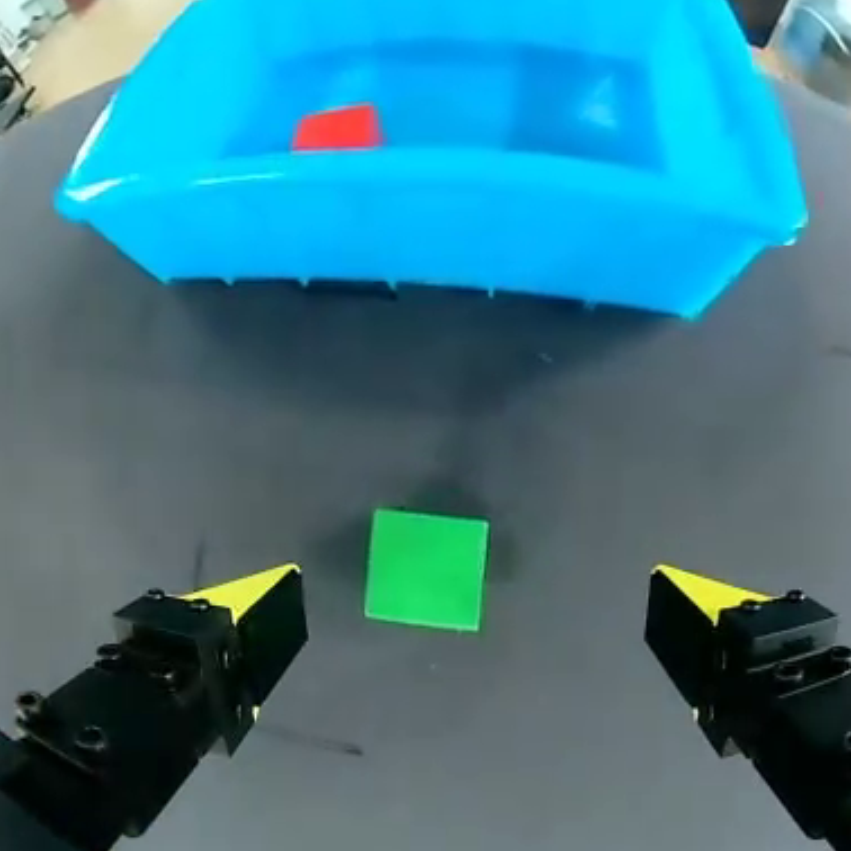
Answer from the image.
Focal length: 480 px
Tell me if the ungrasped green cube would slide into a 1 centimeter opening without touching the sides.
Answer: No
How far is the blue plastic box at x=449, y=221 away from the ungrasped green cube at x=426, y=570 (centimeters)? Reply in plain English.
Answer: approx 9.1 centimeters
